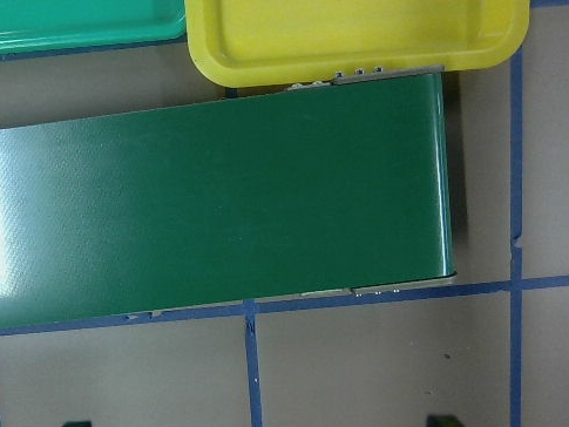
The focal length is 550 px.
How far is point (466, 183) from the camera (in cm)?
47.3
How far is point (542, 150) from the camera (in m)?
0.467
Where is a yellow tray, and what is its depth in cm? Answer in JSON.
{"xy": [275, 18], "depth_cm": 45.0}
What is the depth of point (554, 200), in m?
0.475
